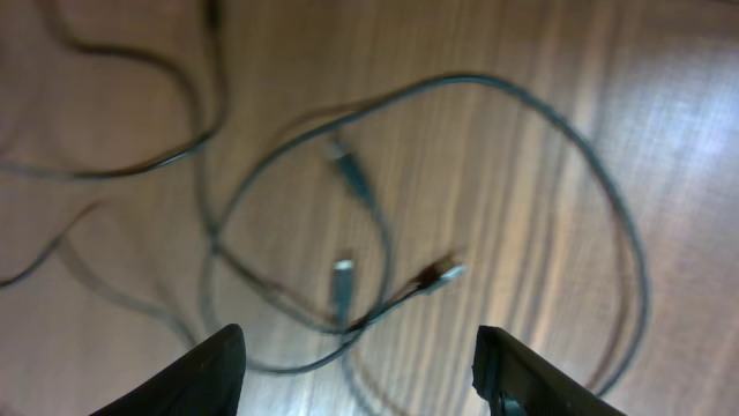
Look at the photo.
Q1. Estimate how far the small plug at column 447, row 269 sits to the left or right of the gripper tips. Report lengths in m.
A1. right by 0.050 meters

Q2. How far must I push the gripper forward so the fingertips line up with the small plug at column 447, row 269? Report lengths in m.
A2. 0.126 meters

